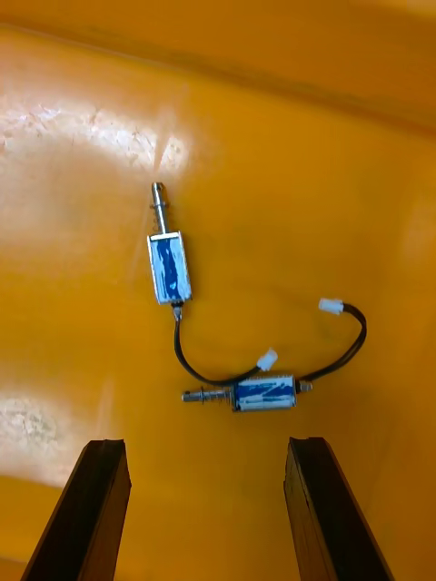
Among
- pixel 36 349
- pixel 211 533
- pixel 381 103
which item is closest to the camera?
pixel 381 103

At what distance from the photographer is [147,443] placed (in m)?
0.186

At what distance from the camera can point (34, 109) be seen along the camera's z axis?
157 millimetres

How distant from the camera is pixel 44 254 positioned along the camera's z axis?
16.8cm

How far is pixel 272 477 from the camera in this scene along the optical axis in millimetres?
191

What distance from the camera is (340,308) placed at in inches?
6.82

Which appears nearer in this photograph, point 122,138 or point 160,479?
point 122,138

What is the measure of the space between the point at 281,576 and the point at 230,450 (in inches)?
3.39

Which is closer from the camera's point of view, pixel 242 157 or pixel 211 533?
pixel 242 157

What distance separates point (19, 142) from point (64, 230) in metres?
0.043

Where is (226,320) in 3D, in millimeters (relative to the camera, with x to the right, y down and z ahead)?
(8, 19, 175)

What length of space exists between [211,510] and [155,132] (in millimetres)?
197

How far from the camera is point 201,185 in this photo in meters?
0.164

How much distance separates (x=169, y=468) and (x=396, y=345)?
5.30 inches

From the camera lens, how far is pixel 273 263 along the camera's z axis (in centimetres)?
17.1

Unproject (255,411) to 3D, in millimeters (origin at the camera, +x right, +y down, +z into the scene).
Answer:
(24, 67, 184)

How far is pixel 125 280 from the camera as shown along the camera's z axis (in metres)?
0.171

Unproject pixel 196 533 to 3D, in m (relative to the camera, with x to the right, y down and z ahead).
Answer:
(-0.007, 0.140, 0.196)

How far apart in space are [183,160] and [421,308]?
0.450 feet

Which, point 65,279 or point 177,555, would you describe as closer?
point 65,279

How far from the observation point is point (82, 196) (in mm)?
164

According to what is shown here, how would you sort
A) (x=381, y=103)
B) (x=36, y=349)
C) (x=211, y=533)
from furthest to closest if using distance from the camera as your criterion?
(x=211, y=533) > (x=36, y=349) > (x=381, y=103)

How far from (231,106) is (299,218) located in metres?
0.059
